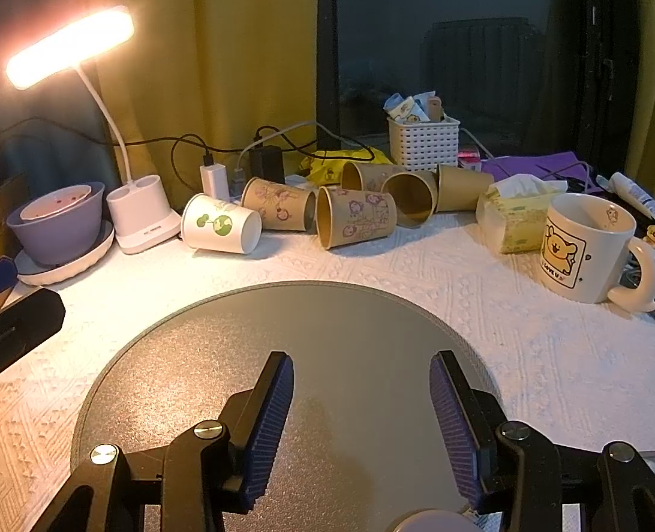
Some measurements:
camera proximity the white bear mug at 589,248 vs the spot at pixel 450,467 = The spot at pixel 450,467.
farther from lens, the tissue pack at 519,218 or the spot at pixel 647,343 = The tissue pack at 519,218.
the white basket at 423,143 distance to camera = 539 mm.
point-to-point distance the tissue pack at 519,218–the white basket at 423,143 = 224 mm.
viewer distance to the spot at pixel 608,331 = 263 mm.
